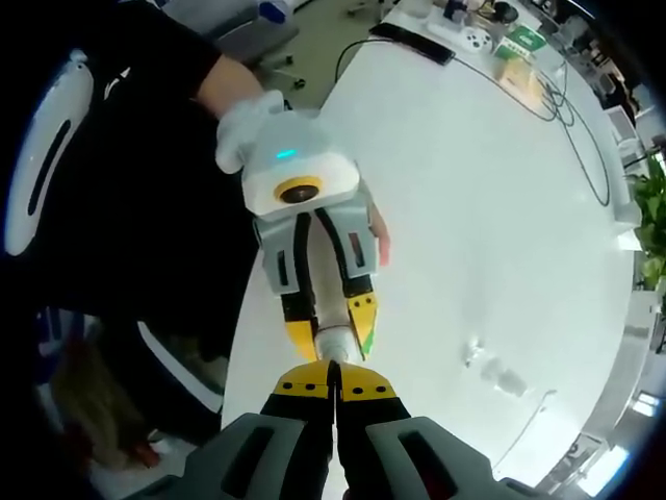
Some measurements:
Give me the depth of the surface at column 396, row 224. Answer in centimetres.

I'd estimate 23.8 centimetres.

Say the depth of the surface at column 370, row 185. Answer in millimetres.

The camera is 239 millimetres from the surface at column 370, row 185.

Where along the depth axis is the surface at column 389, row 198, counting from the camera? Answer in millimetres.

Roughly 239 millimetres.

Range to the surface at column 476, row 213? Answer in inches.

Depth: 9.5 inches.

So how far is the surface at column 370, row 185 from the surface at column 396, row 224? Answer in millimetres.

Estimated: 52 millimetres.

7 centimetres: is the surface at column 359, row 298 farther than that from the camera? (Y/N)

Y

